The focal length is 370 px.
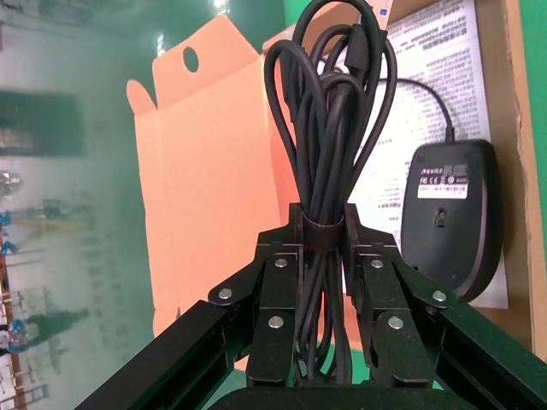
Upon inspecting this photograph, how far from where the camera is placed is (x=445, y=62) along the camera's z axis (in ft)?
0.754

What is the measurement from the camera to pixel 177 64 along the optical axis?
17.69 inches

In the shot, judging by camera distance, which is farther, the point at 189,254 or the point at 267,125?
the point at 189,254

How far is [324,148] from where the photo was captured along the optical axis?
13.8cm

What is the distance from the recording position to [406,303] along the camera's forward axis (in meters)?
0.100

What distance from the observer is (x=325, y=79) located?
0.133 m

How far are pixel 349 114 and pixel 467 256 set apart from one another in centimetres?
12.2

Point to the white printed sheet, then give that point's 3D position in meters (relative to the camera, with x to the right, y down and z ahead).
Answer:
(444, 60), at (0.110, -0.093, 0.230)

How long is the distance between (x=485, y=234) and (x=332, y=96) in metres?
0.126

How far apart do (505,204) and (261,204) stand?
21.3cm

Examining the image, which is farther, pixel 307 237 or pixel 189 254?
pixel 189 254

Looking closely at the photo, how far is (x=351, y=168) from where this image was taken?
145 millimetres

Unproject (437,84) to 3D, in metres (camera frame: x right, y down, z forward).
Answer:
(0.107, -0.079, 0.236)

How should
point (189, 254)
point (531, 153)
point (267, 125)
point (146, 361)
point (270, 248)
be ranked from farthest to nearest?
point (189, 254) → point (267, 125) → point (531, 153) → point (270, 248) → point (146, 361)

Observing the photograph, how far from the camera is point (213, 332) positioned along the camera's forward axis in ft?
0.326

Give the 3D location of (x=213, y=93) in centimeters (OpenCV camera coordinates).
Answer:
(-6.3, -11.9, 40.4)

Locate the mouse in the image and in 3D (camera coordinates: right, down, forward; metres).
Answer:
(450, 218), at (0.105, 0.008, 0.212)

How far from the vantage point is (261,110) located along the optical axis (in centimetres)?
34.9

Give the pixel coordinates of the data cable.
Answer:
(329, 128)

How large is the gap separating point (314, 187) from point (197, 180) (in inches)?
12.29
